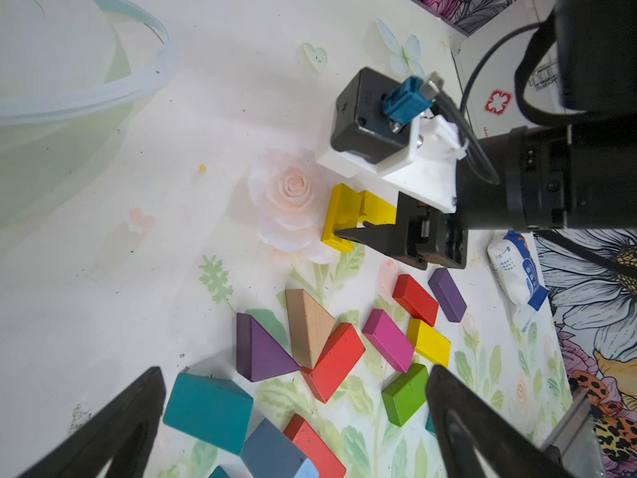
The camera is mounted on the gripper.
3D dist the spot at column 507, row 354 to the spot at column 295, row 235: 40.6 cm
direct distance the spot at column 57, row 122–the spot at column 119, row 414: 18.7 cm
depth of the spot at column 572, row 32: 12.0 cm
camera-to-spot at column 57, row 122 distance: 16.0 cm
